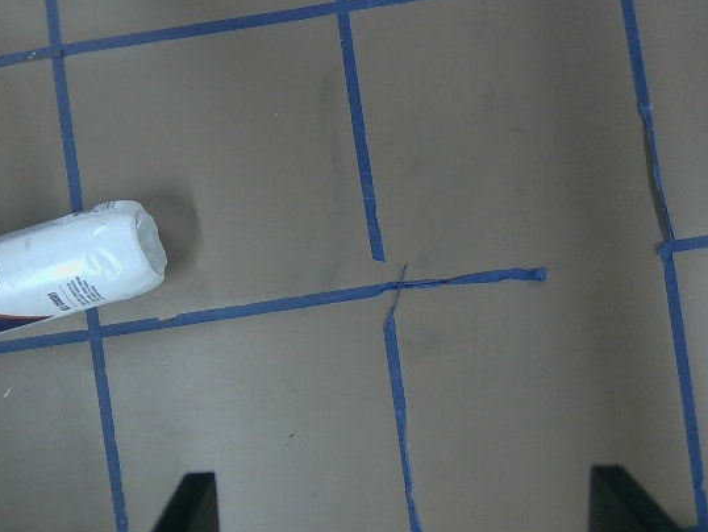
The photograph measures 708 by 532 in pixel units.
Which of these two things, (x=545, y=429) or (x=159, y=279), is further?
(x=545, y=429)

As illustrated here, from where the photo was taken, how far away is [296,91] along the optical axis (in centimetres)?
51.2

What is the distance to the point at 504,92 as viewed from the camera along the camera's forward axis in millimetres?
510

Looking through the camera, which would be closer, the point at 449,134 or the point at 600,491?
the point at 600,491

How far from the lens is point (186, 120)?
512 mm

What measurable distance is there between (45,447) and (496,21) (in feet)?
1.704

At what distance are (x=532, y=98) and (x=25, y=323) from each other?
0.440 metres

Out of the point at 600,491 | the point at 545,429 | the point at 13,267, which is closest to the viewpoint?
the point at 600,491

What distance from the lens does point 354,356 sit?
0.509 metres

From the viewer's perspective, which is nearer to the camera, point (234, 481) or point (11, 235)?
point (11, 235)

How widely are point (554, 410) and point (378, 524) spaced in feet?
0.572

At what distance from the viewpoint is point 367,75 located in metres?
0.511

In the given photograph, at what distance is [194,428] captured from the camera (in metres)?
0.509

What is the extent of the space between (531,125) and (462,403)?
0.238 m

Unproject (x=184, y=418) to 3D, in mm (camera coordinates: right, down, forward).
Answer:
(-141, 127, 510)

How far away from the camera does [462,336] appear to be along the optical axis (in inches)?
20.02

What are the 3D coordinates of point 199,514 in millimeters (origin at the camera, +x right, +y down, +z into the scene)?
(-33, 53, 129)

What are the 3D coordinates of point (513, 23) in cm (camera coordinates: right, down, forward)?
(13.4, -20.4, 51.1)

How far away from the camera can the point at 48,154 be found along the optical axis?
0.513 metres

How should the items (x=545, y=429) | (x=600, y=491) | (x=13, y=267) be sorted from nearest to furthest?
(x=600, y=491) → (x=13, y=267) → (x=545, y=429)

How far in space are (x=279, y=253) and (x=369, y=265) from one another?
0.247 feet

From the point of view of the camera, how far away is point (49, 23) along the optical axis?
51.3 centimetres

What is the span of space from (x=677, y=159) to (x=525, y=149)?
0.126m
